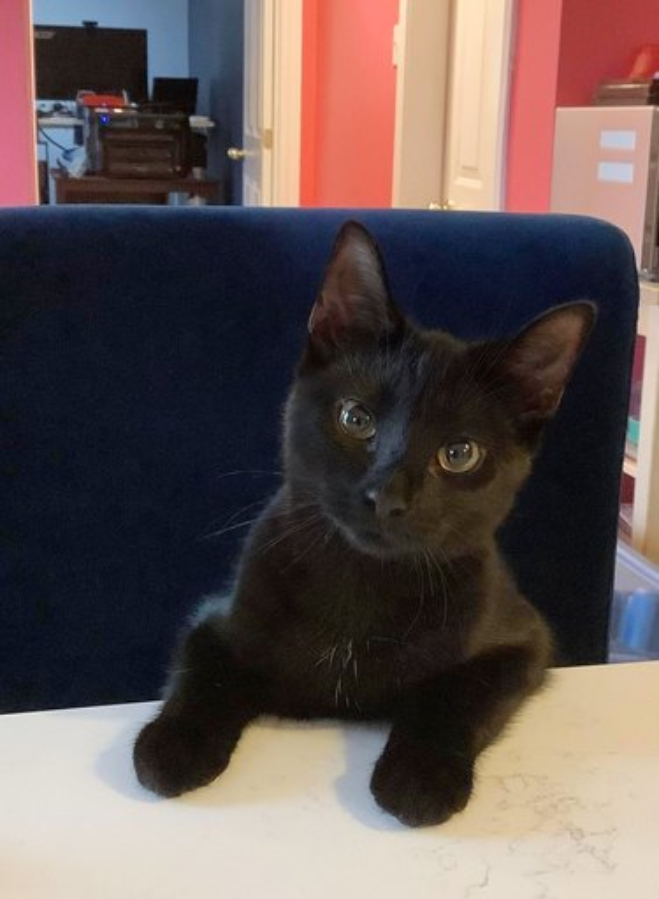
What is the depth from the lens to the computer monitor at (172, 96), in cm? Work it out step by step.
Edge pixels: (151, 96), (197, 96)
Physical span across the view ≈ 28.1 cm
Apparent span = 197 - 151 = 46 px
Focal length ≈ 1090 px
Distance from the camera = focal length · physical span / apparent span = 1090 · 28.1 / 46 = 665.8 cm
